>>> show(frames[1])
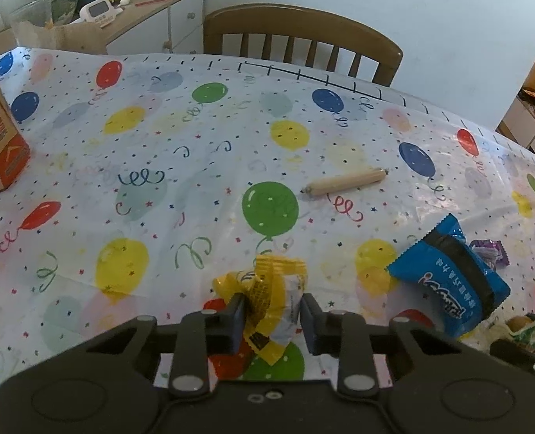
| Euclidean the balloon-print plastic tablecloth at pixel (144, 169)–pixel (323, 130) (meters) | 0.177 |
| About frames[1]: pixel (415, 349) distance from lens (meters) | 0.068 |
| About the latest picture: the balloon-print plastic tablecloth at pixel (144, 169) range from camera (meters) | 0.230 |
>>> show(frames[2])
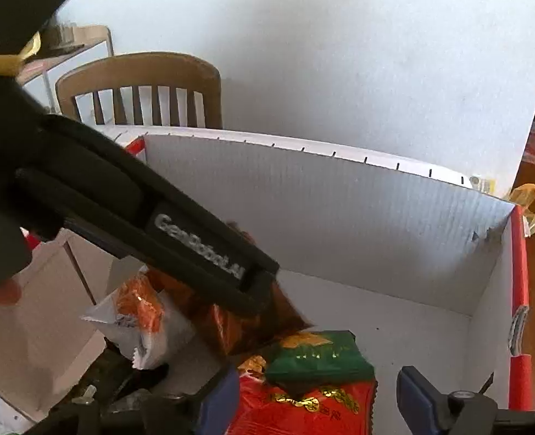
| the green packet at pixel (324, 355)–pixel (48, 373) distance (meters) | 0.190 |
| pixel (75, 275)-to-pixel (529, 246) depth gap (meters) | 1.134 |
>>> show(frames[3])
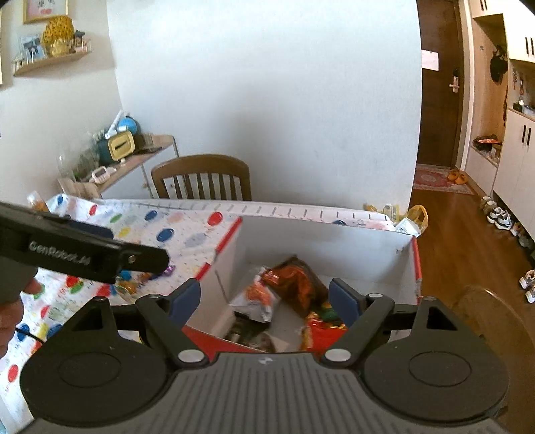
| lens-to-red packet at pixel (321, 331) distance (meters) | 0.265 |
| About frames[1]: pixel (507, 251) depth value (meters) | 0.223 |
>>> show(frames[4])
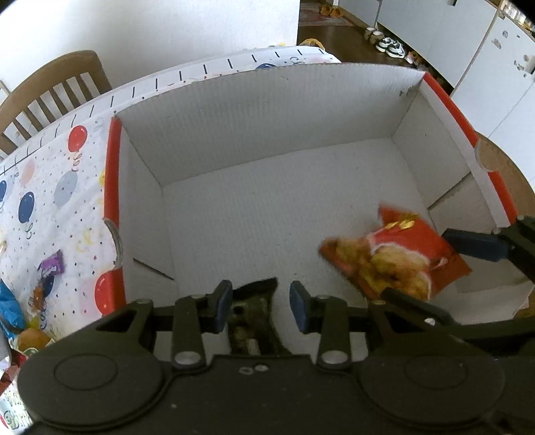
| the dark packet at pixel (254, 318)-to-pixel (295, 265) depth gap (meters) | 0.038 |
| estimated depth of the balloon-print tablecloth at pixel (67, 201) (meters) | 0.237 |
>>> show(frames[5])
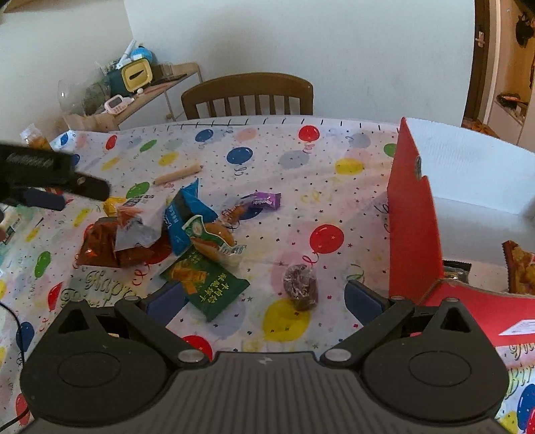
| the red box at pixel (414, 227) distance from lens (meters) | 0.164 |
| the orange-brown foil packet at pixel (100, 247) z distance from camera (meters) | 0.234 |
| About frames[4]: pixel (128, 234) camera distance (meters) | 0.132 |
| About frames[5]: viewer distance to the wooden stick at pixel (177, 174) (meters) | 0.376 |
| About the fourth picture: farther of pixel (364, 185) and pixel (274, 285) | pixel (364, 185) |
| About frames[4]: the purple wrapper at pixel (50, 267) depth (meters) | 0.203 |
